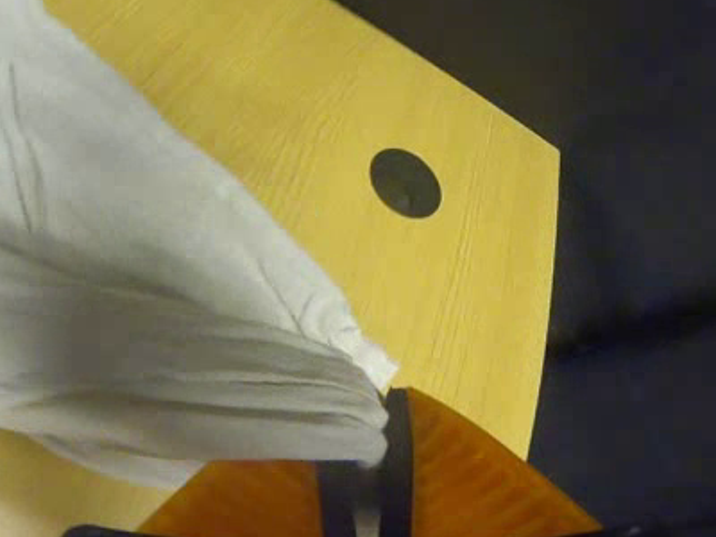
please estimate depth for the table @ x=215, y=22 Approximately 405 mm.
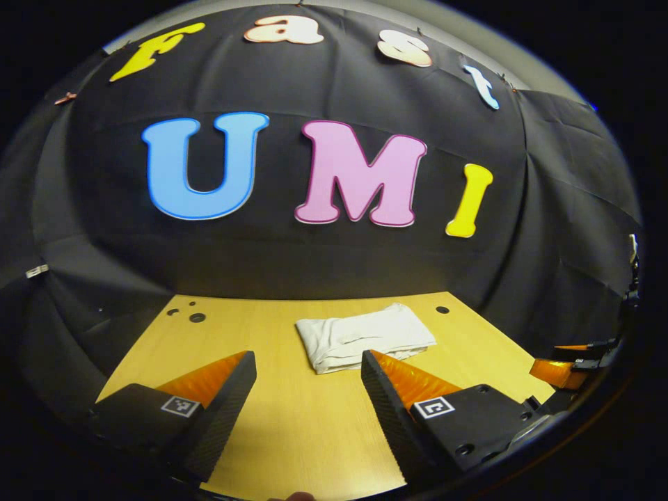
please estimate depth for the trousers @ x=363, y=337 Approximately 544 mm.
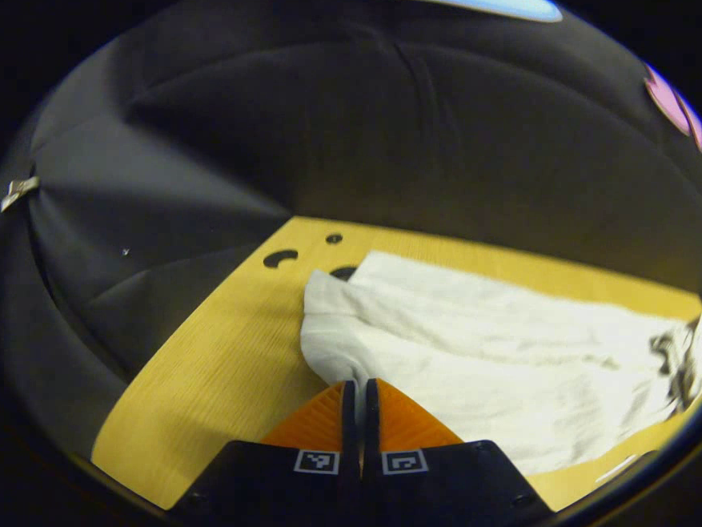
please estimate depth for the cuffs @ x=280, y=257 Approximately 315 mm.
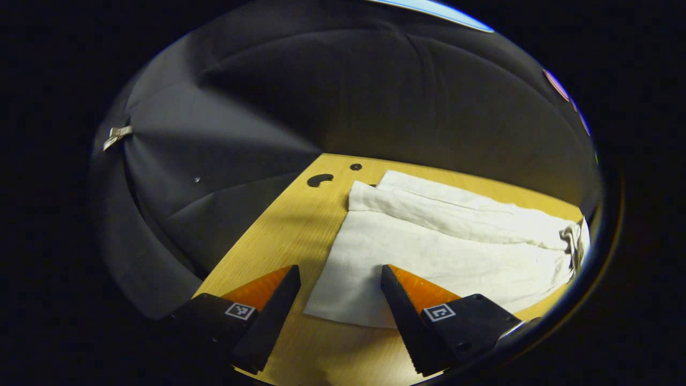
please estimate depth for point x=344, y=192 Approximately 254 mm.
